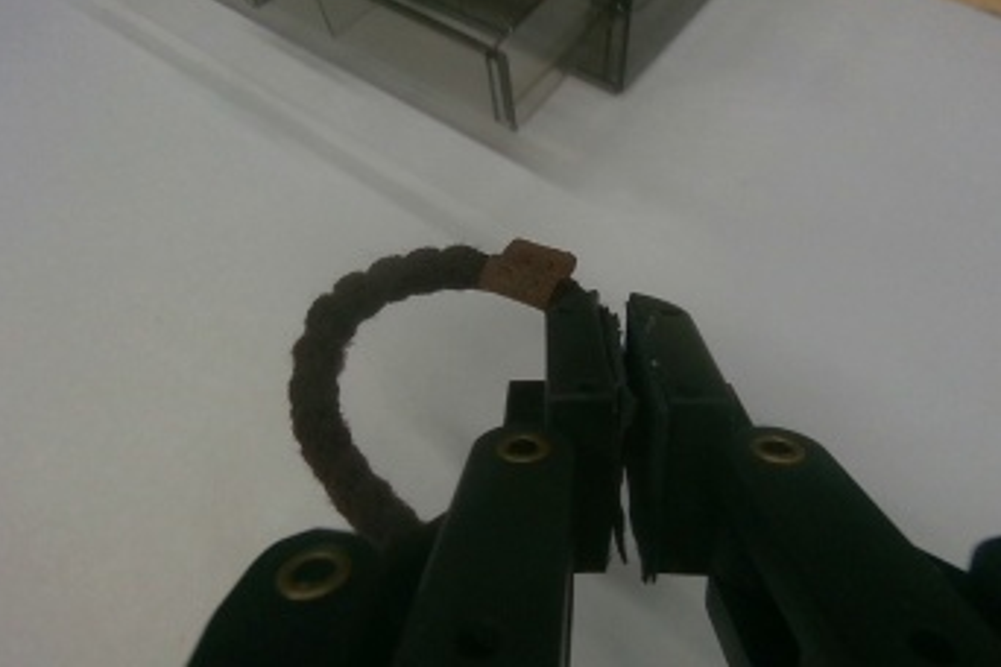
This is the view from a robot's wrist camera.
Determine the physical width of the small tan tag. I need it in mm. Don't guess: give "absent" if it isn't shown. 12 millimetres
